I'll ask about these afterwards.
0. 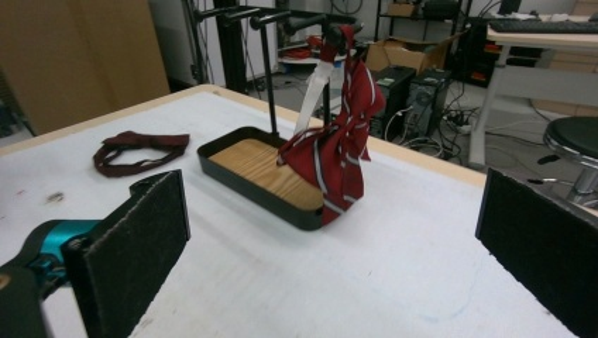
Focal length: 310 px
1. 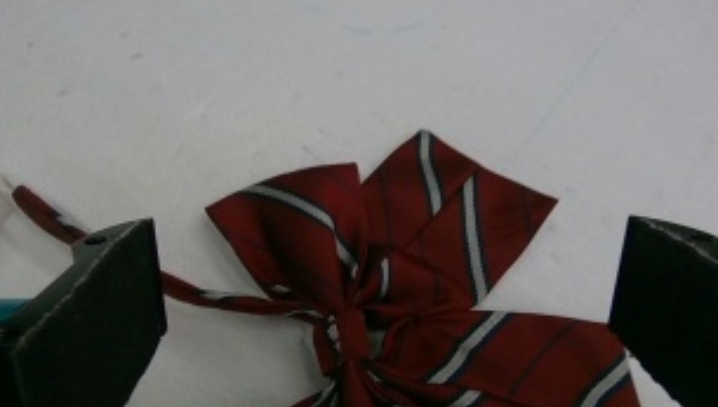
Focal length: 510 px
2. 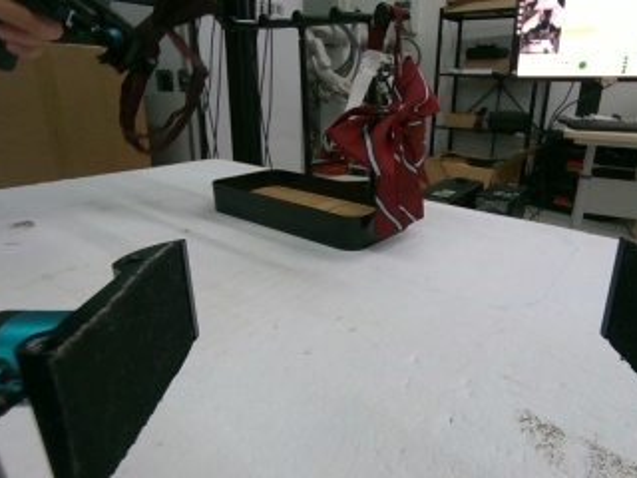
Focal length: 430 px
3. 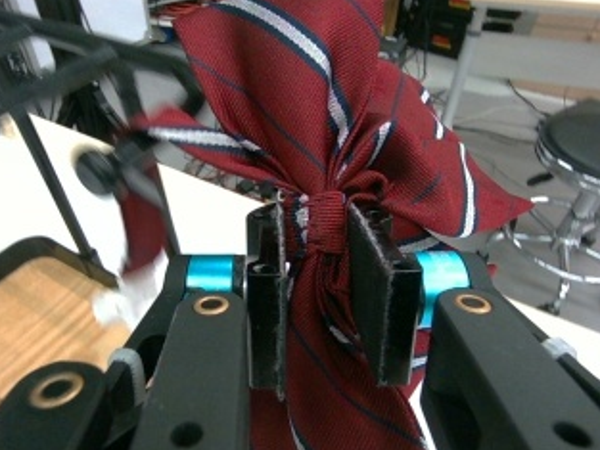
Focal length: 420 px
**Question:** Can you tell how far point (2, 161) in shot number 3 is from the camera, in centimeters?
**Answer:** 40.2 cm

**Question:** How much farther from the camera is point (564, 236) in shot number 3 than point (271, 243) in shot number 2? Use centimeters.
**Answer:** 74.7 cm

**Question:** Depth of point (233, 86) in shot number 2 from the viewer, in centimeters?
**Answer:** 150.0 cm

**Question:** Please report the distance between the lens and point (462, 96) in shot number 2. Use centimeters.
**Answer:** 318.3 cm

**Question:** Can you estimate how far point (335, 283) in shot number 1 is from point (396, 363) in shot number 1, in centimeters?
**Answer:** 3.1 cm

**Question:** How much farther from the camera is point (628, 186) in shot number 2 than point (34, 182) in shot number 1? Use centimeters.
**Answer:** 136.9 cm

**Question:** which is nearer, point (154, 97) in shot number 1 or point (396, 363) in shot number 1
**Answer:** point (396, 363) in shot number 1

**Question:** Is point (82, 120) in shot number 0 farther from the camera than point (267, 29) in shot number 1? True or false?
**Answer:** true

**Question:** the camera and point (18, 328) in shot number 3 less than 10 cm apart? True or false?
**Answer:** false

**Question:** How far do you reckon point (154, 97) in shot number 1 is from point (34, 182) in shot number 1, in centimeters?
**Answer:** 5.5 cm

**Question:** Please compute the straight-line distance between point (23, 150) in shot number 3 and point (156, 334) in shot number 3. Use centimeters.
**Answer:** 45.1 cm

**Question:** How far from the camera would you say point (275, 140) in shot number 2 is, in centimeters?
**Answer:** 176.3 cm

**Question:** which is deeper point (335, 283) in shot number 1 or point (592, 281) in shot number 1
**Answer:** point (592, 281) in shot number 1

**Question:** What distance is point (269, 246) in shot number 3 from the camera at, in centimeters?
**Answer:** 8.6 cm

